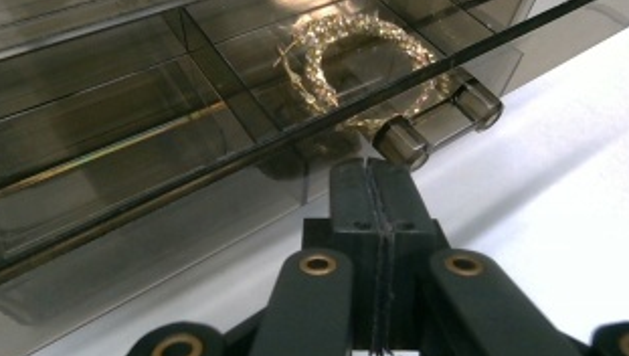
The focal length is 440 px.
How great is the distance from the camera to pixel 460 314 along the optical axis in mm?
61

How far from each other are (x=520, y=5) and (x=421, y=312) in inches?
6.59

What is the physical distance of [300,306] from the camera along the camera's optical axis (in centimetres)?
6.3

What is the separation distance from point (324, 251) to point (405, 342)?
0.02 metres

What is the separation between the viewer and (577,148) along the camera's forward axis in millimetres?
222

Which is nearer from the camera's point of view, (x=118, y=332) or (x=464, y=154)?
(x=118, y=332)

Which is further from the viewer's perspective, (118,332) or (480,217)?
(480,217)

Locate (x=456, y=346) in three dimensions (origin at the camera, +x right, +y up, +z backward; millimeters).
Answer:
(20, -24, -63)

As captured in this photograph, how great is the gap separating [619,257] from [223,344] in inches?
7.67

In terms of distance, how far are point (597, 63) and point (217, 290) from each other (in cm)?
25.5

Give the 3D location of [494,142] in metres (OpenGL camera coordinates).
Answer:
(0.091, 0.018, -0.221)

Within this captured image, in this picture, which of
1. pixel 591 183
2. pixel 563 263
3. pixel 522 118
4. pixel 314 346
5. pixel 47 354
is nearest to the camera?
pixel 314 346

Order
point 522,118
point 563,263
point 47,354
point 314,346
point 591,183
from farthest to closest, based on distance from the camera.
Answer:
1. point 522,118
2. point 591,183
3. point 563,263
4. point 47,354
5. point 314,346

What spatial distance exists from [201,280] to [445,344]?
0.402 ft

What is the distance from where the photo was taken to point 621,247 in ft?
0.63

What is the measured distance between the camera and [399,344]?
8.1cm

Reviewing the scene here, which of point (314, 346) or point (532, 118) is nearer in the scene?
point (314, 346)

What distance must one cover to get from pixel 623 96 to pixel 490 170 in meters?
0.11

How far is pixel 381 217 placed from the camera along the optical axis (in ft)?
0.28

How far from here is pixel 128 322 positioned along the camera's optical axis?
0.526 ft

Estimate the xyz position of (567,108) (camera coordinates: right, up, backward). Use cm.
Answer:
(13.9, 3.8, -23.8)

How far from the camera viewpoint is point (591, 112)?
0.778 ft

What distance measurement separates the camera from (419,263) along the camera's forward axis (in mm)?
79
